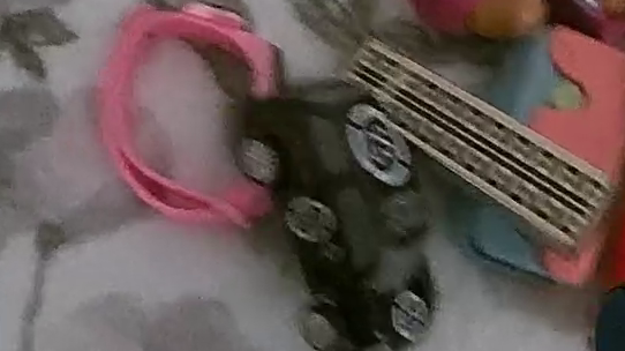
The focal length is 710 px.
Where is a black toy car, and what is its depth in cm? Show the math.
Pixel: (324, 146)
Opposite edges: (291, 240), (418, 191)
Apparent size = sqrt((418 - 291)**2 + (240 - 191)**2) = 136 px
Physical size ~ 3.2 cm
Depth = focal length * physical size / apparent size = 710 * 3.2 / 136 = 16.7 cm
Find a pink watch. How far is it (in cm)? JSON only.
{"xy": [202, 25], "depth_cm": 19.8}
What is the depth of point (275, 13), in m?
0.21
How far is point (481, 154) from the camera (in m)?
0.17
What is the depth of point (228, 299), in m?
0.18
